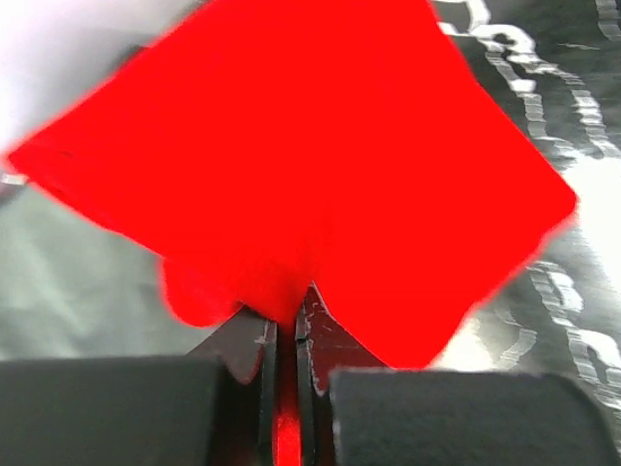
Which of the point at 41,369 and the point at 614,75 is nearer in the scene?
the point at 41,369

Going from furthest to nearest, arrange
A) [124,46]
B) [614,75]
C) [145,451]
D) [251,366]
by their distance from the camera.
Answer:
[124,46] > [614,75] > [251,366] > [145,451]

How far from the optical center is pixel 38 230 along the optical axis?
0.292 m

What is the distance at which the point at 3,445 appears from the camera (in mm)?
29

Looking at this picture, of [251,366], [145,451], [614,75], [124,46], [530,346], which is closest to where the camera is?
[145,451]

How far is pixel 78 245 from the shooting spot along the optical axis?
286 mm

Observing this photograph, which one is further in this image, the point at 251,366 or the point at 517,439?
the point at 251,366

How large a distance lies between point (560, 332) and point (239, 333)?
0.842ft

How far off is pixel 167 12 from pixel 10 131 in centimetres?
14.8

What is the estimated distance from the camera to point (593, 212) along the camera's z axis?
26.3 centimetres

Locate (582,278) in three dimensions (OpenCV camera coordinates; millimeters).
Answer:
(165, 27, 270)

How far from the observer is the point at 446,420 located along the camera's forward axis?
0.102 feet

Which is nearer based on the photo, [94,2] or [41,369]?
[41,369]

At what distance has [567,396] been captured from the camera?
0.033 metres

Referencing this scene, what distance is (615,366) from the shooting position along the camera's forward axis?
274mm

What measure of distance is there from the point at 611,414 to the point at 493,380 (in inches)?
12.54

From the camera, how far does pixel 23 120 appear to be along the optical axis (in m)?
0.315

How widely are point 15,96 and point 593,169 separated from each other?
370 mm

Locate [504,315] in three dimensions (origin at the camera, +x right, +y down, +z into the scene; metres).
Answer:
(0.125, 0.053, 0.287)

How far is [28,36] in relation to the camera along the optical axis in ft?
0.819

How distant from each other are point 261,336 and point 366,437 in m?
0.063

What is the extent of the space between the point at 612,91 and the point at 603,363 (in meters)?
0.163

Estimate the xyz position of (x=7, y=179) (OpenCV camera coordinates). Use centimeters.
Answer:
(-22.7, -4.0, 31.9)
